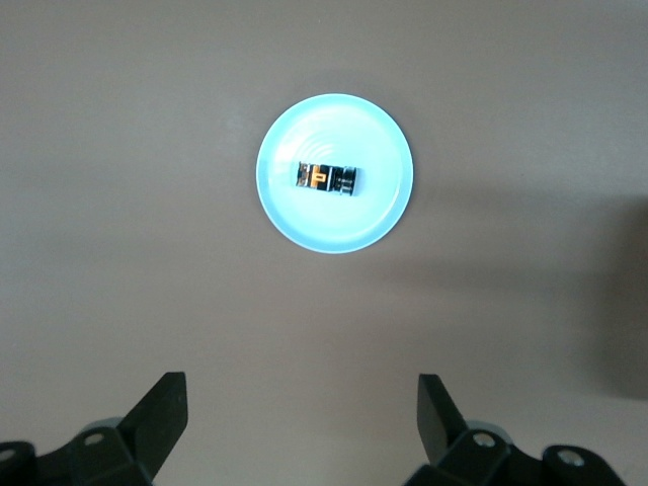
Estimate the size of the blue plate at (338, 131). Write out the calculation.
Actual span ≈ 18.4 cm
Edges: (334, 94), (334, 252)
Span in the image = 252 − 94 = 158 px
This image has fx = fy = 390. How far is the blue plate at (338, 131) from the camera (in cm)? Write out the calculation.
Distance = focal length × actual span ÷ span in the image = 390 × 18.4 ÷ 158 = 45.4 cm
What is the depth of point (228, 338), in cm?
53.8
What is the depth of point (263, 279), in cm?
51.5
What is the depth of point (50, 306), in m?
0.558
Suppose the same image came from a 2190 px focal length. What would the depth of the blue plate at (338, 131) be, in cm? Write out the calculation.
Distance = focal length × actual span ÷ span in the image = 2190 × 18.4 ÷ 158 = 255.0 cm
